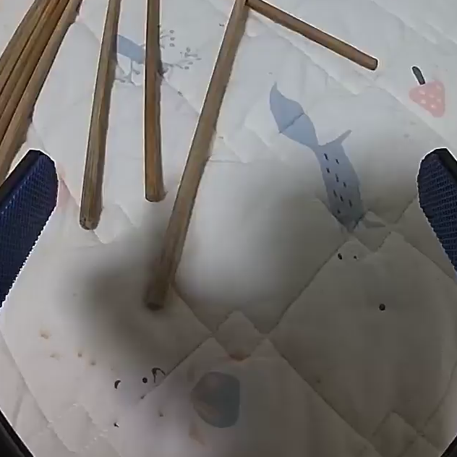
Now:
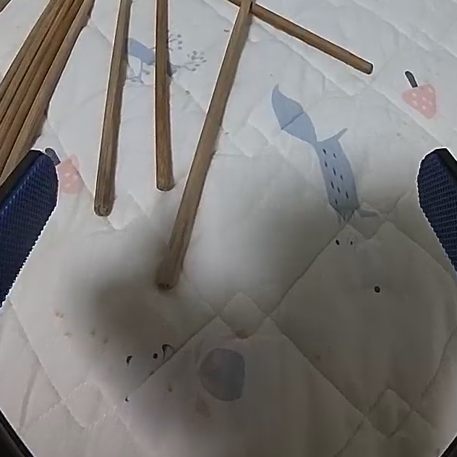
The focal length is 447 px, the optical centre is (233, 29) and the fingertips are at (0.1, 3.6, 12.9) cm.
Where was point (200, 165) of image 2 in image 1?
[193, 173]
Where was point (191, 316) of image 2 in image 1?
[184, 336]
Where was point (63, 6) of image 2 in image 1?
[50, 1]
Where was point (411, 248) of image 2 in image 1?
[418, 261]
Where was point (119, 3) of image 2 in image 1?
out of view
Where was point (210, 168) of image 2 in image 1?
[204, 176]
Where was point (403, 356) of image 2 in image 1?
[409, 377]
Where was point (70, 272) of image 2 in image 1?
[57, 289]
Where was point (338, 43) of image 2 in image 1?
[339, 37]
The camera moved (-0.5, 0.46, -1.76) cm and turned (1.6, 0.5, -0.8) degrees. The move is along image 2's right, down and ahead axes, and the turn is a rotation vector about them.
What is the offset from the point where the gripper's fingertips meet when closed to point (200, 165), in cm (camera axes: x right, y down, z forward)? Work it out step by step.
Same point in image 1: (193, 173)
Lens distortion: small
With the camera's turn undone = (193, 173) rotated by (-1.6, -0.5, 0.8) degrees = (187, 186)
Disparity in y = 186 - 165 = 21 px
Pixels from centre = 186 - 29 = 157 px
Depth = (focal length × move down - pixels from centre × move ahead) / disparity = (447 × 0.46 - 157 × (-1.76)) / 21 = (205.62 - (-276.32)) / 21 = 481.94 / 21 = 22.9 cm
Right of the camera ≈ -1.7 cm
Down from the camera ≈ 7.3 cm
Offset = (right, down, depth) - fingertips = (-1.7, 7.3, 22.9) - (0.1, 3.6, 12.9) = (-1.8, 3.7, 10.0) cm
Is that point where the fingertips would close? no
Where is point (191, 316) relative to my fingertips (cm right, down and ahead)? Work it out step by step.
Same point in image 1: (184, 336)
Lens distortion: too large to triangulate
Estimated depth ≈ 15.9 cm
Right of the camera ≈ -1.7 cm
Down from the camera ≈ 12.1 cm
Offset = (right, down, depth) - fingertips = (-1.7, 12.1, 15.9) - (0.1, 3.6, 12.9) = (-1.8, 8.5, 3.0) cm
Is that point where the fingertips would close? no
